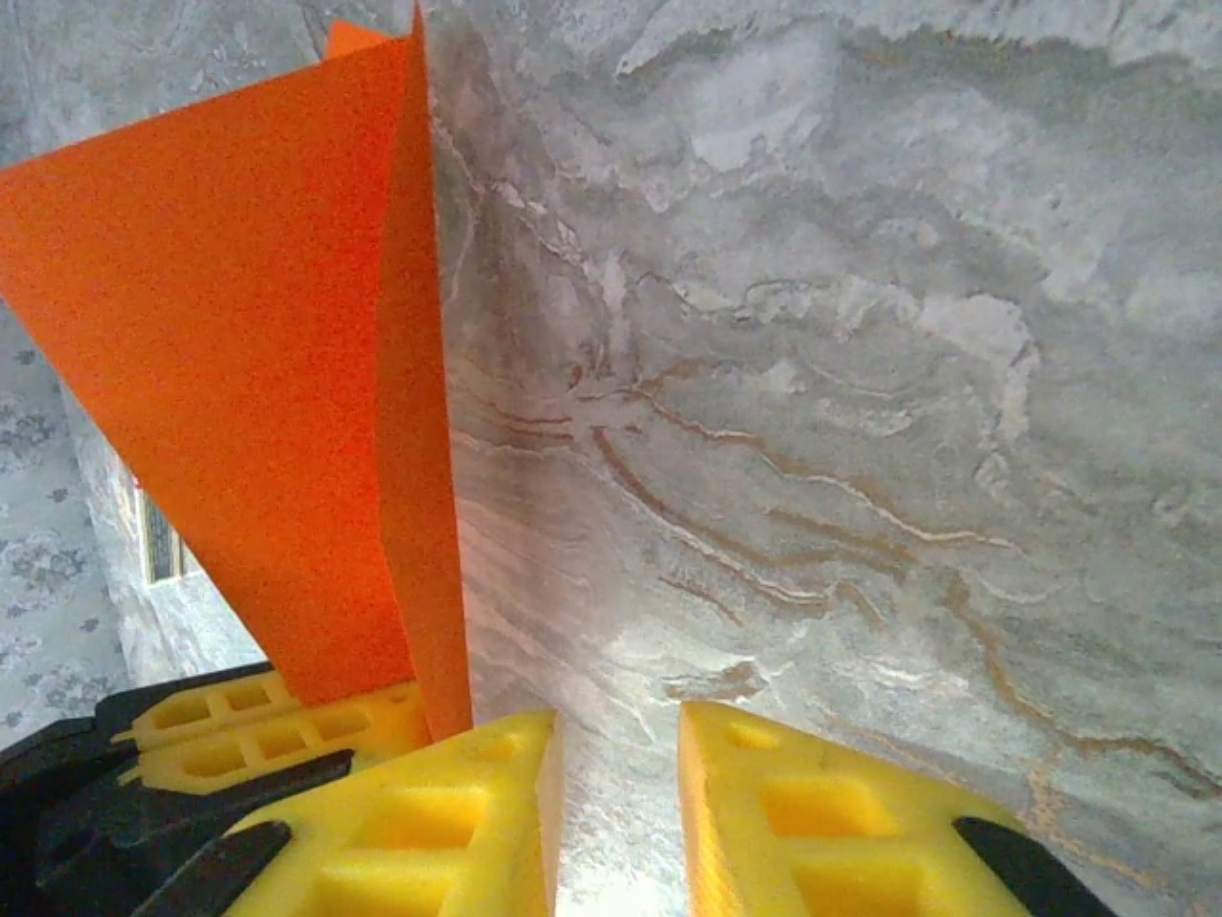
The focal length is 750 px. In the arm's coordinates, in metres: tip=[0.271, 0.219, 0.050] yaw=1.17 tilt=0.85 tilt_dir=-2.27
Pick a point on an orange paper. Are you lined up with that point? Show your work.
Orange paper: at (218, 266)
Where the gripper would land if lowered vertically: (787, 649)
Gap right in the image ≈ -0.078 m
Gap up in the image ≈ 0.060 m
Image right, in the arm's axes = (cos(yaw), sin(yaw)) = (cos(1.17), sin(1.17)) = (0.390, 0.921)
Image up, in the arm's axes = (-sin(yaw), cos(yaw)) = (-0.921, 0.390)
Move = gap right · image right + gap up · image up = -0.078 · (0.390, 0.921) + 0.060 · (-0.921, 0.390) = (-0.086, -0.048) m
New position = tip + move = (0.271, 0.219) + (-0.086, -0.048) = (0.185, 0.171) m
Distance to move = √((-0.086)² + (-0.048)²) = 0.098 m
Lined up (within 0.02 m)? 0.098 ≥ 0.02, so no
